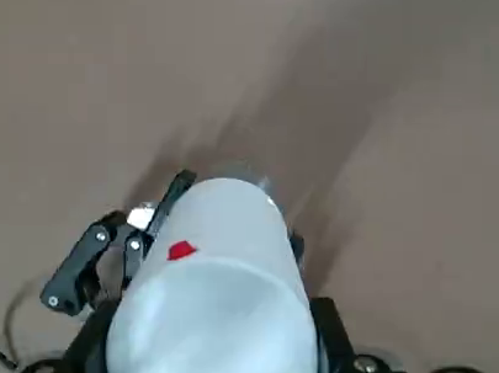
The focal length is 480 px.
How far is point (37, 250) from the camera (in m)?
0.325
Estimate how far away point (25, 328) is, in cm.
33.4
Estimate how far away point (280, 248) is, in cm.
15.5
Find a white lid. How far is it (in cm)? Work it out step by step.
Pixel: (208, 321)
Endpoints: (117, 308), (308, 308)
Apparent size = 308 − 117 = 191 px
Physical size ≈ 5.0 cm
Depth = focal length × physical size / apparent size = 480 × 5.0 / 191 = 12.6 cm
